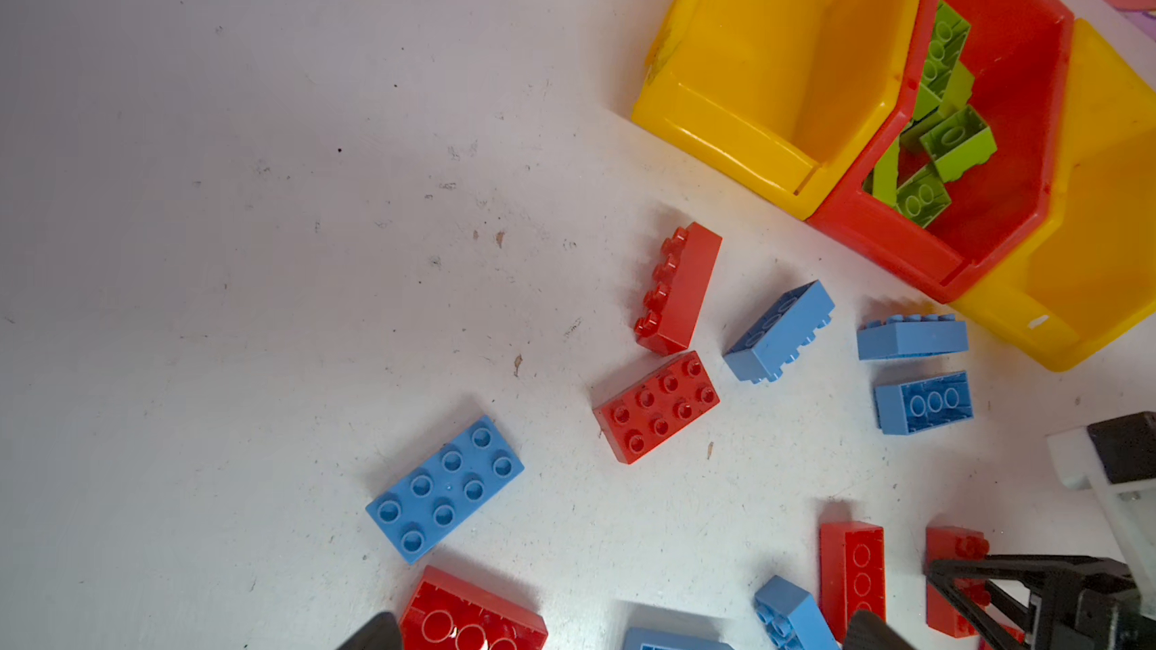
If the blue lego @ [418, 512] is going to bump into the studs-up red brick @ [652, 410] by moving sideways, it has to move which way in the picture, right or left?

right

Is a rightward move in the image the correct choice for getting from the blue lego @ [418, 512] to the studs-up red brick @ [652, 410]?

yes

